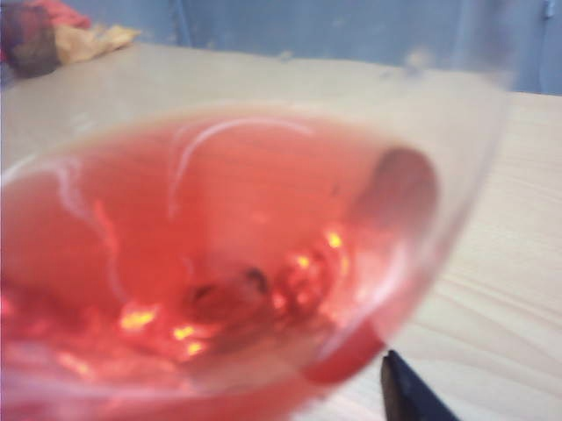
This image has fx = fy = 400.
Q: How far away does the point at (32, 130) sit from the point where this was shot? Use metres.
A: Roughly 0.476 metres from the viewpoint.
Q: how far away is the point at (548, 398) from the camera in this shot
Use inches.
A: Depth: 6.2 inches.
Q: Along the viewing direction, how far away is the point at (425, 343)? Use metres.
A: I'd estimate 0.184 metres.
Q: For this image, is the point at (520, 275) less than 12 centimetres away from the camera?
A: no
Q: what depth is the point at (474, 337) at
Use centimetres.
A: 18.5 centimetres, roughly.
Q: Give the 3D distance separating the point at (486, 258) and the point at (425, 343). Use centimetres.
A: Close to 7.4 centimetres.
